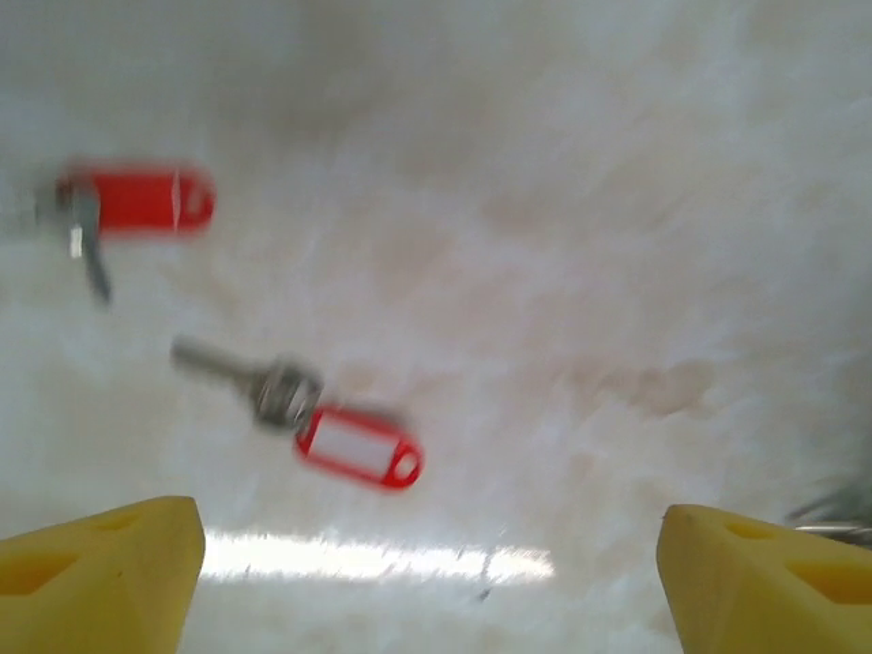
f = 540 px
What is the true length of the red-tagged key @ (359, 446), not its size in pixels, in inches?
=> I'd guess 1.8 in.
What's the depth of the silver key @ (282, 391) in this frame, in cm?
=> Close to 19.5 cm.
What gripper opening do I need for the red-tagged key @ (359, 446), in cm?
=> About 2.3 cm.
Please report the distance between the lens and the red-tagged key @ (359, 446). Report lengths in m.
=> 0.200 m, roughly.
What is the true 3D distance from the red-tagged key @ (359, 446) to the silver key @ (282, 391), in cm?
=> Somewhere around 3.5 cm.
